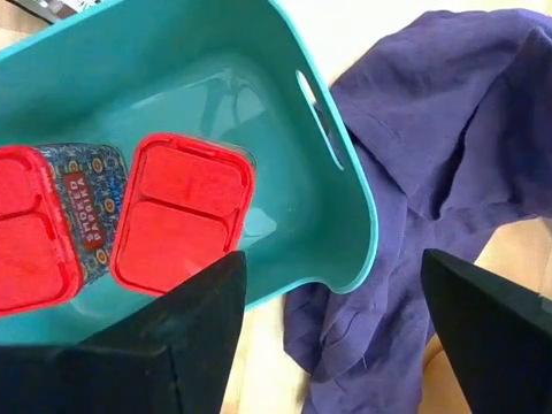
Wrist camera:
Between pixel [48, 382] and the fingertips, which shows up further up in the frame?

In the frame, the fingertips appear further up.

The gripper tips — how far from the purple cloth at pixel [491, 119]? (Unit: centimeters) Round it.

12 centimeters, roughly.

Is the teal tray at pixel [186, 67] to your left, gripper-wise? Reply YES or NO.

YES.

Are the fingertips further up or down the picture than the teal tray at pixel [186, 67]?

The fingertips are further down in the picture.

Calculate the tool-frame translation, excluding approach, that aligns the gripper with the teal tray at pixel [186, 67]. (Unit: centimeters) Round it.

It's 7 centimeters left and 6 centimeters up in the gripper's frame.

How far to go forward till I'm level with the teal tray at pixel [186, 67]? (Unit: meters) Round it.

Roughly 0.13 meters ahead of the tips.

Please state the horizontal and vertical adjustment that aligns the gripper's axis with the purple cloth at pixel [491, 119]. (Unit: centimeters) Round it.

Go 8 centimeters right and 3 centimeters up.

